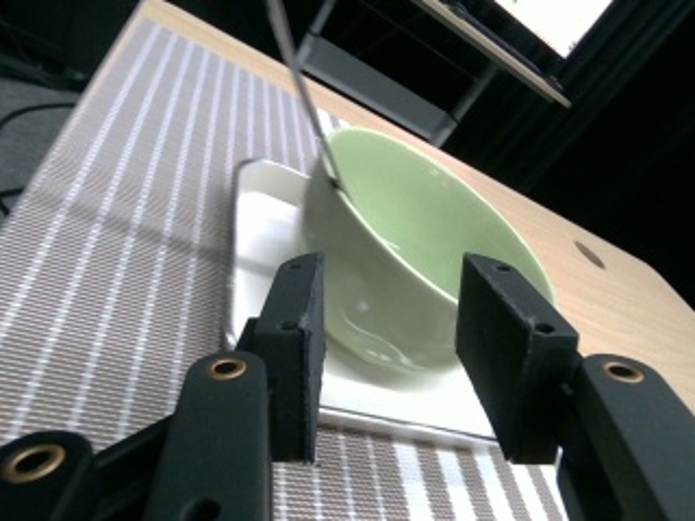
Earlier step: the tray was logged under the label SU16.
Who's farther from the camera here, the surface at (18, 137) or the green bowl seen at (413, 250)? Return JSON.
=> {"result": "surface at (18, 137)"}
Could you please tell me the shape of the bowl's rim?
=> Round
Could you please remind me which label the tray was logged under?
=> The tray was logged under the label SU16.
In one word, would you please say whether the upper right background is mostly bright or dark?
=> Dark
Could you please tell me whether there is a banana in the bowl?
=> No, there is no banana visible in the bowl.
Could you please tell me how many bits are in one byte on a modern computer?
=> Eight bits
